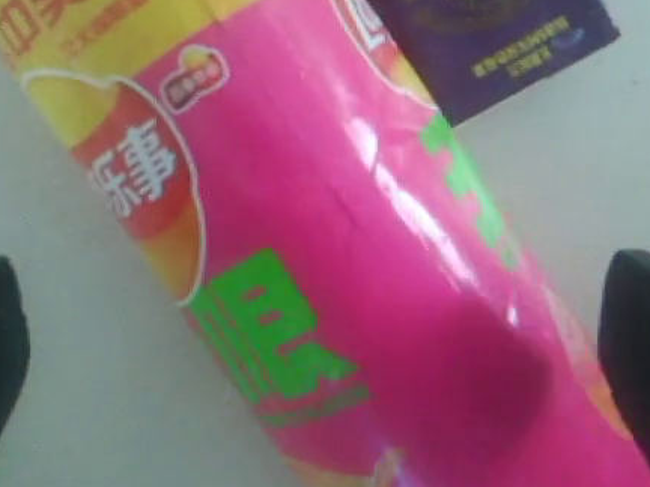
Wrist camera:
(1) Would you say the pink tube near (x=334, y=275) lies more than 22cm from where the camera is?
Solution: No.
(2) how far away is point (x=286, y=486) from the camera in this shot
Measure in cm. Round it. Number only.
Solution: 19
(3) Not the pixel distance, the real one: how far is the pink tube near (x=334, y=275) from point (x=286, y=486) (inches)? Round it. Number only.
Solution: 4
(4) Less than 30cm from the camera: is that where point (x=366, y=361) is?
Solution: Yes.
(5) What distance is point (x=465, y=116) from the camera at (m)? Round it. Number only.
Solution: 0.16
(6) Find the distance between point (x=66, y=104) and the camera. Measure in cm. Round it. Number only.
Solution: 12
